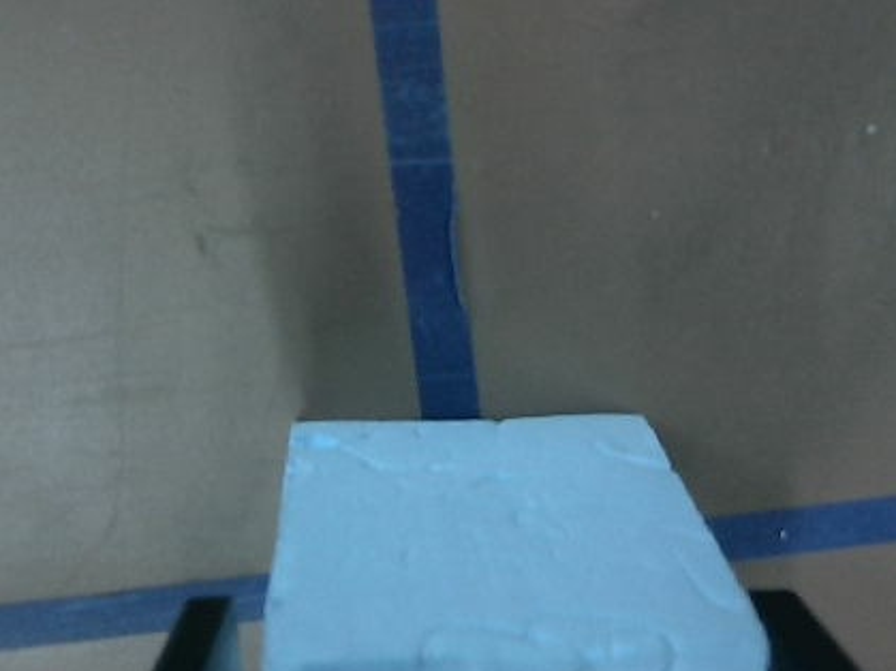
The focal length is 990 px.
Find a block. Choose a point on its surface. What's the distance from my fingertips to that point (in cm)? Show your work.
Where the fingertips would meet: pixel (485, 629), depth ≈ 16.0 cm
Block: pixel (505, 603), depth ≈ 12.1 cm
Ahead = object depth - fingertip depth = 12.1 - 16.0 = -3.9 cm
Right of the fingertips ≈ 0.0 cm
Down from the fingertips ≈ -1.7 cm
Distance = √(ahead² + right² + down²) = √((-3.9)² + 0.0² + (-1.7)²) = 4.3 cm
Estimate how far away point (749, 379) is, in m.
0.167
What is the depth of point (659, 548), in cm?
13.0
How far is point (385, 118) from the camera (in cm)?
15.0
